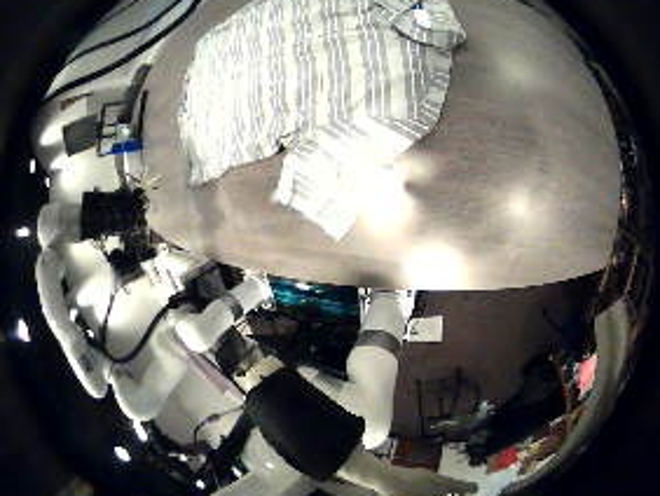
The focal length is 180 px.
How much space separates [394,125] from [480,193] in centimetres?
15.8

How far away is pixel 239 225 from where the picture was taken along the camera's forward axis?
424 millimetres

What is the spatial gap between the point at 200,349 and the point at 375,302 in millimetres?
494

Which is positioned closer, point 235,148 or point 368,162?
point 368,162

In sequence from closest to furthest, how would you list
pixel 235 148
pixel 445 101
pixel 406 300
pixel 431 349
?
pixel 445 101, pixel 235 148, pixel 406 300, pixel 431 349

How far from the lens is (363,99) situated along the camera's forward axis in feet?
0.667

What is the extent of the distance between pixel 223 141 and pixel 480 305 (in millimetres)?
1565

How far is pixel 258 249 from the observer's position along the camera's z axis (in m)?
0.425

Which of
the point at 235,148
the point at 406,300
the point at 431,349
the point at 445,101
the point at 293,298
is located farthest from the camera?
the point at 431,349

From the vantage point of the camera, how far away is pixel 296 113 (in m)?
0.246

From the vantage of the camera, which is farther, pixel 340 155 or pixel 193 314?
pixel 193 314

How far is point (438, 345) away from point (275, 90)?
1766mm

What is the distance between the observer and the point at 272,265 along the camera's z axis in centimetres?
42.6

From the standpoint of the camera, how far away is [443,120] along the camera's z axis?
182 mm

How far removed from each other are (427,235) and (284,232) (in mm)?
275

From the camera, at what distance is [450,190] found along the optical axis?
0.217 meters

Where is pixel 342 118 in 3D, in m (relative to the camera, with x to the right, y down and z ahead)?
(0.019, -0.194, 0.225)

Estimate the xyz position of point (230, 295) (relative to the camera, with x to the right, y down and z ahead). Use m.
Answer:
(-0.318, 0.155, 0.512)

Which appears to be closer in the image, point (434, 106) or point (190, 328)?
point (434, 106)

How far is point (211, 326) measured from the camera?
1.346 feet

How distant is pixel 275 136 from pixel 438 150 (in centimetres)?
26.6

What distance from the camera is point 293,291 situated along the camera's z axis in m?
0.559

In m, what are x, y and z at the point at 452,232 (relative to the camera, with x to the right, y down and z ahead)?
(0.188, -0.022, 0.236)
